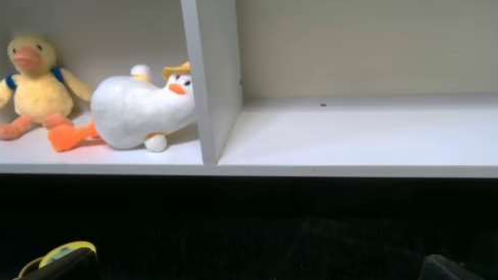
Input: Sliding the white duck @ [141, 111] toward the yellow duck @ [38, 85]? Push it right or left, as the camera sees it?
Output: left
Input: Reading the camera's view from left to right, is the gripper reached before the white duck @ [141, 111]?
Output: no
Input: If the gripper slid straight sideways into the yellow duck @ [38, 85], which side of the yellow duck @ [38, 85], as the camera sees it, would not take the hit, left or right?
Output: left
